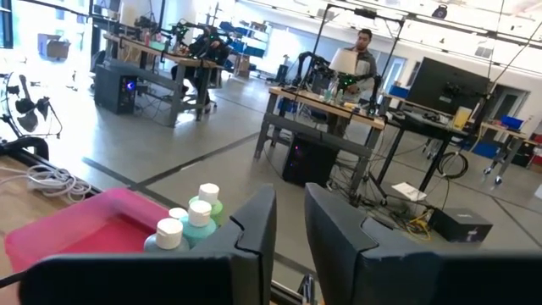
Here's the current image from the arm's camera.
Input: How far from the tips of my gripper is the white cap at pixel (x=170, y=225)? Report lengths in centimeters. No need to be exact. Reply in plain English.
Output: The gap between the jaw tips and the white cap at pixel (x=170, y=225) is about 24 centimeters.
